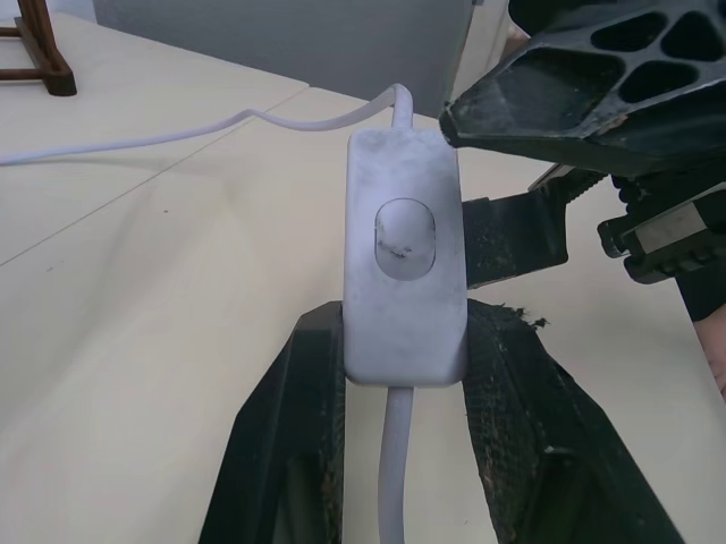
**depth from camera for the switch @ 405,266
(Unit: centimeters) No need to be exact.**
9 centimeters

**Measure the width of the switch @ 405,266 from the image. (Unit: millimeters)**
12 millimeters

